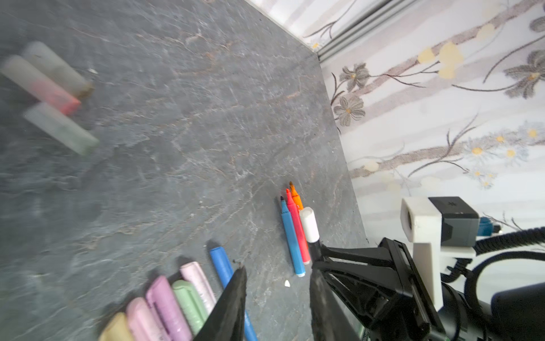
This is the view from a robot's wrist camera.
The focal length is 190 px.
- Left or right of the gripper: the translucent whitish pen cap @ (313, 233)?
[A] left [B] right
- [B] right
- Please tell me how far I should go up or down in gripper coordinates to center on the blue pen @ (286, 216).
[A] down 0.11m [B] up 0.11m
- [A] down 0.11m
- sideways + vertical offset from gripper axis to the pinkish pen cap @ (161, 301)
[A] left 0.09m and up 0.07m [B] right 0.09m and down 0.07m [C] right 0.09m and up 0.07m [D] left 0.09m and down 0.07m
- [D] left 0.09m and down 0.07m
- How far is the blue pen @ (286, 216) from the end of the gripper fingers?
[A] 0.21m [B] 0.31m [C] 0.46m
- [A] 0.21m
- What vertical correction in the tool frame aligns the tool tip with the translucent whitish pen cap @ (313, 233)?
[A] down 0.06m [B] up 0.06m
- [A] down 0.06m
